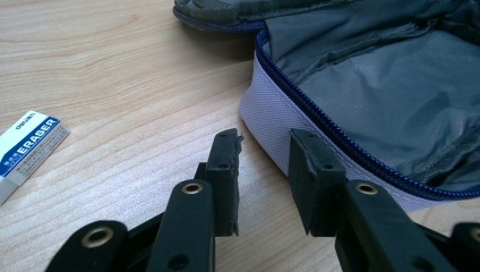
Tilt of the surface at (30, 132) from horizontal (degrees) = 1
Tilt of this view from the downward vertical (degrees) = 35
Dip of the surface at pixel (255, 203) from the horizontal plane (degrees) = 0
